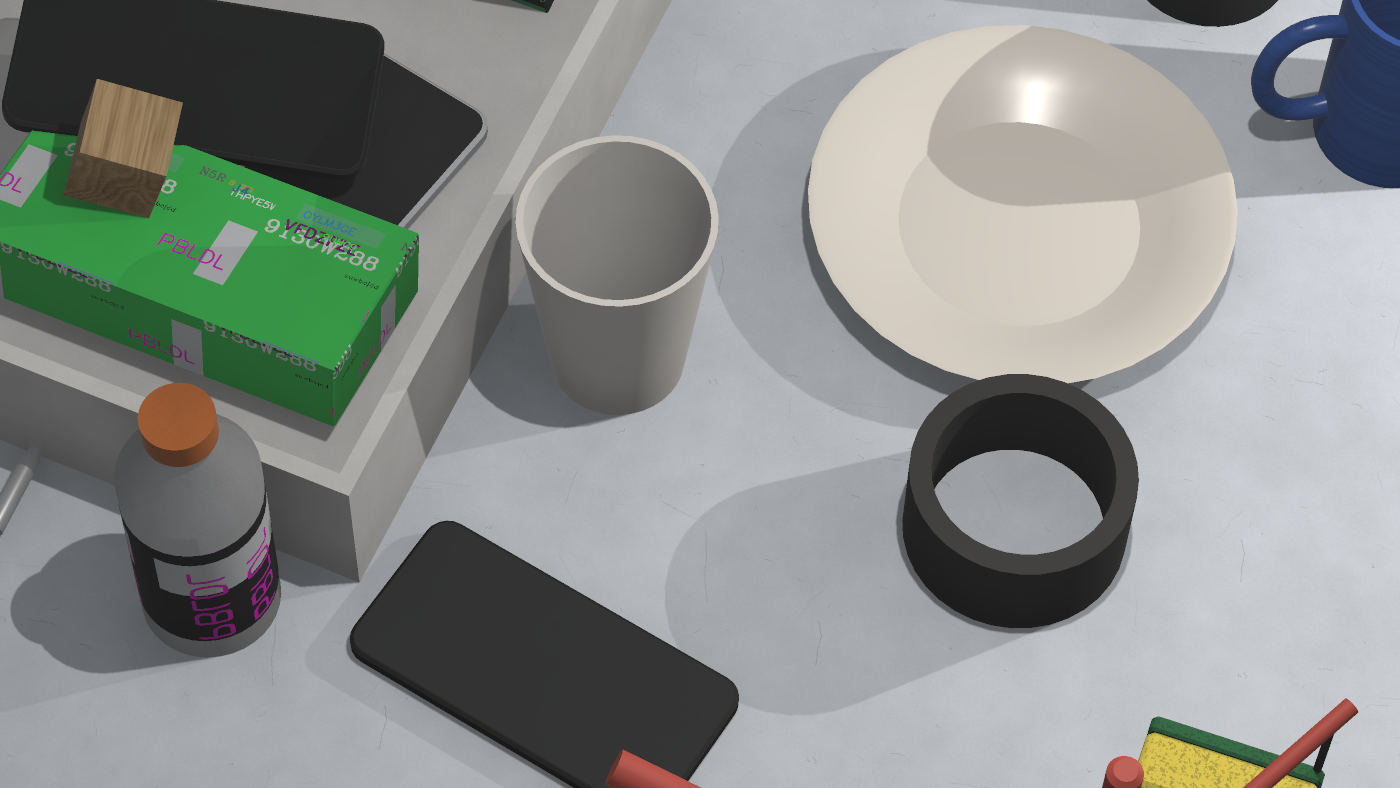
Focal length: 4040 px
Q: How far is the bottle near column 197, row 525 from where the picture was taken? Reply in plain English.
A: The bottle near column 197, row 525 sits about 5.2 feet away.
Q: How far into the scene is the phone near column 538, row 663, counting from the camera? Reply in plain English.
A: About 5.4 feet from the camera.
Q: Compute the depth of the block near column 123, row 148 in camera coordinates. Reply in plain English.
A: Roughly 5.5 feet from the viewpoint.
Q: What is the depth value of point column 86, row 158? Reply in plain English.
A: 5.5 feet or so.
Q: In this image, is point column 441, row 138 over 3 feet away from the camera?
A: yes
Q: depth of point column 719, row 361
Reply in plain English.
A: It's roughly 5.7 feet from the lens.
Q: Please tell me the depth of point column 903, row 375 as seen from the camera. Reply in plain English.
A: Approximately 5.7 feet.
